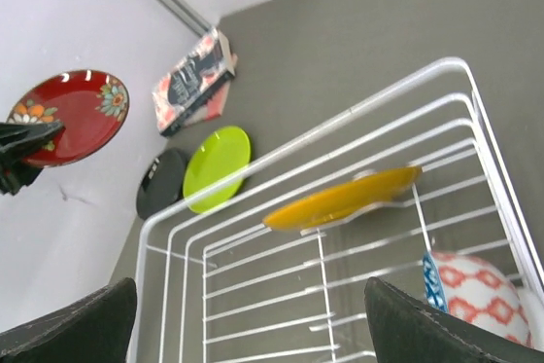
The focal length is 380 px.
Prompt: Camera stays still; the reddish plate at (88, 99) moves. Right or left to be horizontally centred?
Response: right

Prompt: Depth from the camera, the reddish plate at (88, 99) as reference: is the yellow plate at (336, 201) closer or farther?
Response: closer

Prompt: Quick one: left or right to back the gripper off from the yellow plate at (336, 201)?
Response: left

Prompt: Ignoring left and right, is the reddish plate at (88, 99) up or down from the yellow plate at (336, 201) in the picture?
Response: up

